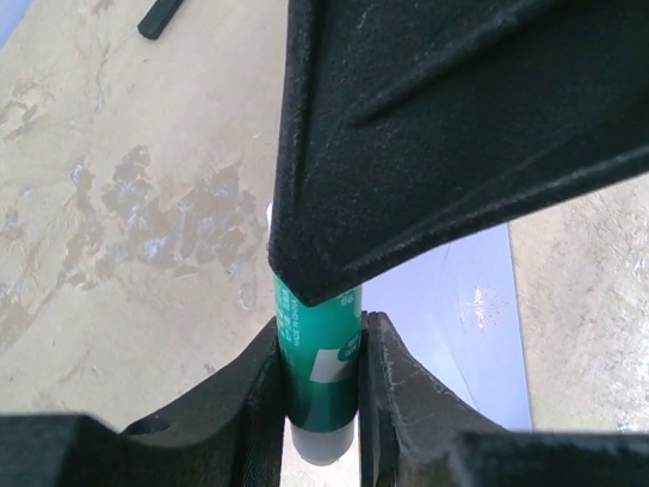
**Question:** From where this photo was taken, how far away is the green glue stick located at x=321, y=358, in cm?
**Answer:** 11.4

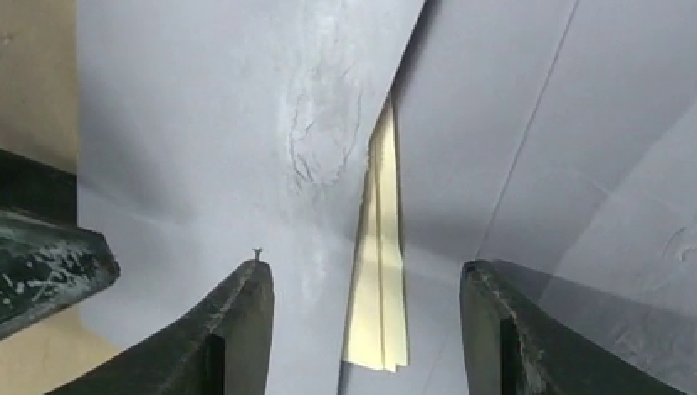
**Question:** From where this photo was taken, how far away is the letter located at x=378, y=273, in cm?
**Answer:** 16.8

